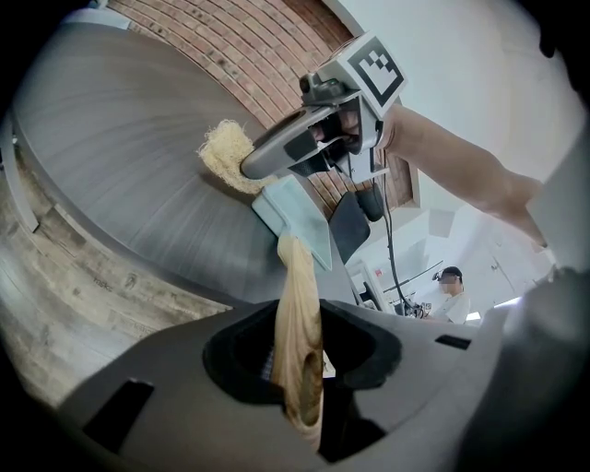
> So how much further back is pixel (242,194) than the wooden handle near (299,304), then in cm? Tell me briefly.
9.8 cm more distance.
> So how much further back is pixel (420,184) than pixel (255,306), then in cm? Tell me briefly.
70.3 cm more distance.
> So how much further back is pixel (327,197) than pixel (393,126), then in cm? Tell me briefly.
84.0 cm more distance.
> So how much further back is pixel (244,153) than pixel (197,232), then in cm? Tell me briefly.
2.3 cm more distance.
